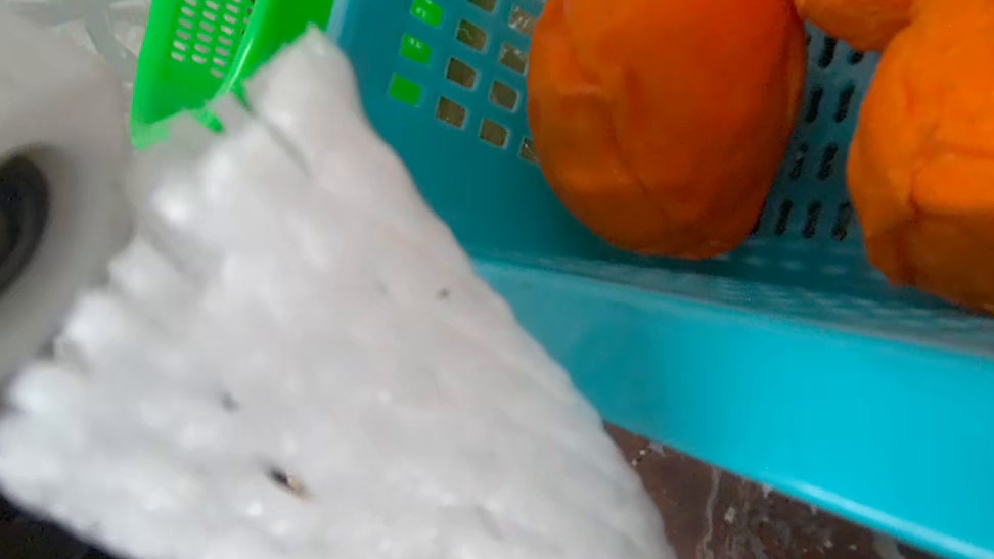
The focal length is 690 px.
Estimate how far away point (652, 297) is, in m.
0.09
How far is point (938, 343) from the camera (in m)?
0.06
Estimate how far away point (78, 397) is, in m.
0.07
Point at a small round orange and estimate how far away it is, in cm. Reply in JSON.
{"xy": [669, 47], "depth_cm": 15.1}
